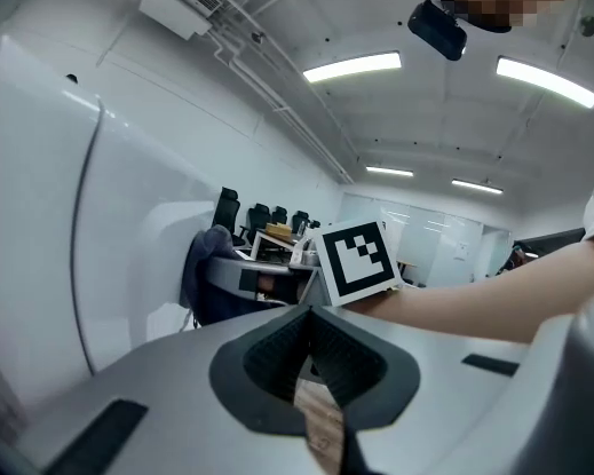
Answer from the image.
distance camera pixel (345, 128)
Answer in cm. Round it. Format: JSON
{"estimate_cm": 401}
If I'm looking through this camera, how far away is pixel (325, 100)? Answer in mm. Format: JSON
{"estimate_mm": 3121}
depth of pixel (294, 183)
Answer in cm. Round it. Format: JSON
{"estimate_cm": 401}
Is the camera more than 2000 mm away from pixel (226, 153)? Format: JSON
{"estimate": true}
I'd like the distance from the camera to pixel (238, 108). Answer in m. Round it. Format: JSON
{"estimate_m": 2.41}
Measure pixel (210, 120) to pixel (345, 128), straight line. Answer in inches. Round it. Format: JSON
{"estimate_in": 134}
